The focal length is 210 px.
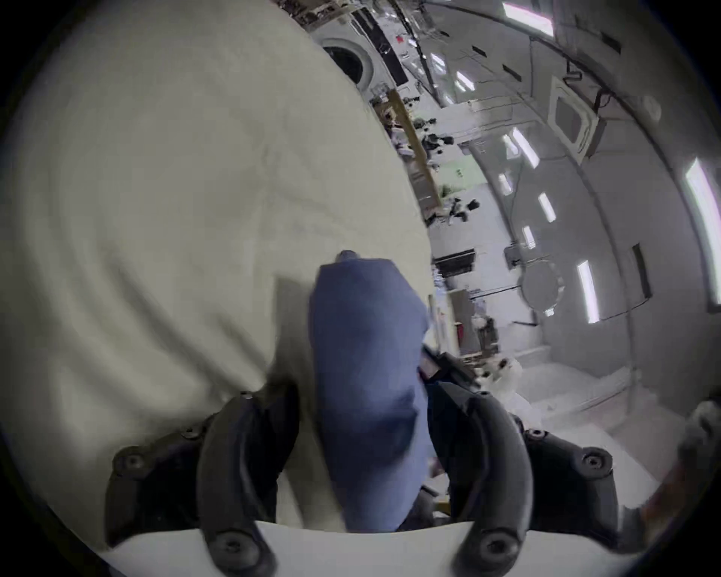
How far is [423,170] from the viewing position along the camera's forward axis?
63.86 inches
